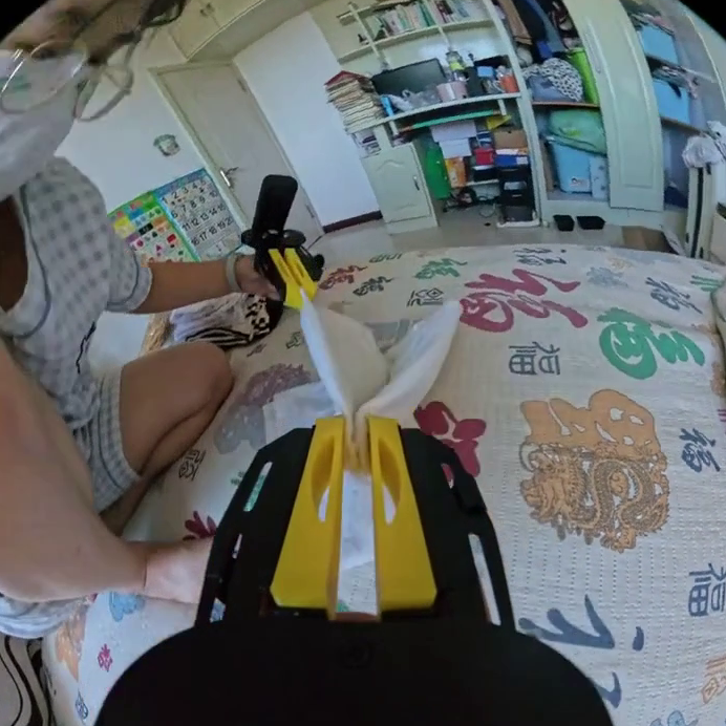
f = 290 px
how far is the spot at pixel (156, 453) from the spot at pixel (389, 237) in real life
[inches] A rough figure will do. 85 in
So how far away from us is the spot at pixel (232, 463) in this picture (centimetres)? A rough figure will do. 40 cm
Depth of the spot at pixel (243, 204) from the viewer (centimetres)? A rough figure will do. 214 cm
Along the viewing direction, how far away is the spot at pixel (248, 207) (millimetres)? 2178 mm
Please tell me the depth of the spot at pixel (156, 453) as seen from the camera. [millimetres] 446 mm
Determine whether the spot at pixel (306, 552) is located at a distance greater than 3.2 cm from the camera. yes
